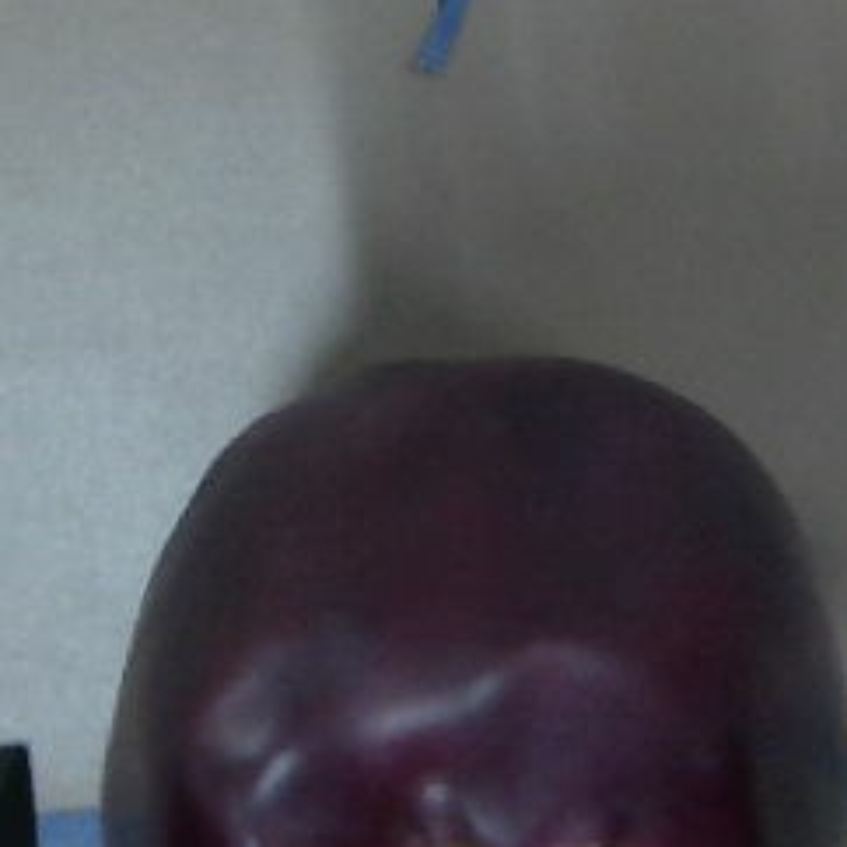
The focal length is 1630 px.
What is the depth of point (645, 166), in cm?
20.2
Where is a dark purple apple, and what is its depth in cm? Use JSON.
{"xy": [481, 729], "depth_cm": 14.9}
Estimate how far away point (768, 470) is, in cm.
20.7
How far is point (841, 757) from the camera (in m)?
0.173
